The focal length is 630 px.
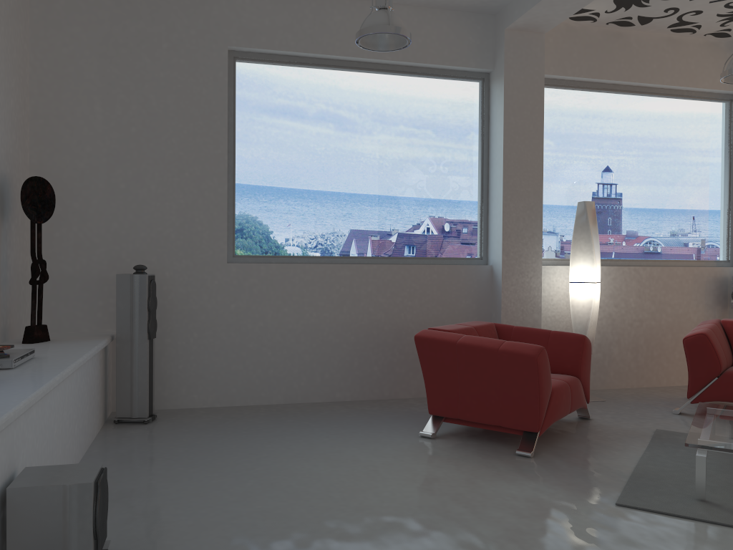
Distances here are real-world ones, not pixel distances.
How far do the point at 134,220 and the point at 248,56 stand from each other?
1689mm

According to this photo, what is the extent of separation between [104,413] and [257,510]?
2176 millimetres

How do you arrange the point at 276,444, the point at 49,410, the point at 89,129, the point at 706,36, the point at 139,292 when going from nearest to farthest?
the point at 49,410, the point at 276,444, the point at 139,292, the point at 89,129, the point at 706,36

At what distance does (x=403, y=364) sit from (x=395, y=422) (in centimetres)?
92

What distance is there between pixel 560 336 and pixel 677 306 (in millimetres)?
2232

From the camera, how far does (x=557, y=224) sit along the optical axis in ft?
20.3

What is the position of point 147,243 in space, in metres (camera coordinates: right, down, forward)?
(-1.78, -0.25, 5.14)

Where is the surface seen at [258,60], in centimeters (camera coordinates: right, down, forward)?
(-93, -184, 544)

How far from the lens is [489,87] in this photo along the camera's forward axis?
19.5 feet

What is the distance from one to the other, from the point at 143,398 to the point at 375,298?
2077mm

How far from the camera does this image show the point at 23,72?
187 inches

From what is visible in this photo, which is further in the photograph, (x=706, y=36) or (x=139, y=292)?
(x=706, y=36)

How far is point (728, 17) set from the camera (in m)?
5.85

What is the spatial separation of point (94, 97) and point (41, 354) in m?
2.26

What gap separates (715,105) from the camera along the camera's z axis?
6603 mm

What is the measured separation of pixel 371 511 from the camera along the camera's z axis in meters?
3.08

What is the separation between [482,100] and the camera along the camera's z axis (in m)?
5.95

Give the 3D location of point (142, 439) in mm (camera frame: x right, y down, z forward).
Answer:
(-1518, 1115, 4309)

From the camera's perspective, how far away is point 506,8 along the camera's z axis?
562 centimetres

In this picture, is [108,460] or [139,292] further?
[139,292]

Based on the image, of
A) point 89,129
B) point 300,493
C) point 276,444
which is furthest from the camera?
point 89,129

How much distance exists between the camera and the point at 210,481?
3486 mm
